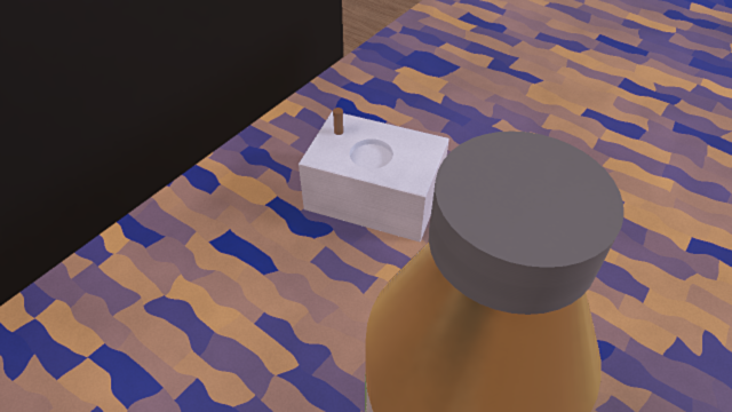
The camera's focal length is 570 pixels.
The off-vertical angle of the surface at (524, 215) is 90°.
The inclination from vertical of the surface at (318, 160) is 89°.
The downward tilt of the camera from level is 48°.
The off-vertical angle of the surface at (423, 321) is 22°.
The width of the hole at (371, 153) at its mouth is 2 cm.
